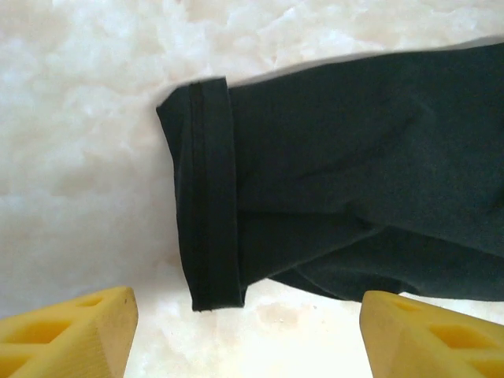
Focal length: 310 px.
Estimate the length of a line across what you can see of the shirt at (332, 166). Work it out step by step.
Actual span ≈ 16.0 cm
Edges: (329, 63), (337, 298)
Apparent span = √((337 - 329)² + (298 - 63)²) = 235 px
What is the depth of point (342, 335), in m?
0.182
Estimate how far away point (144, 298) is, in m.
0.175
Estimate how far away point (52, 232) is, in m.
0.178
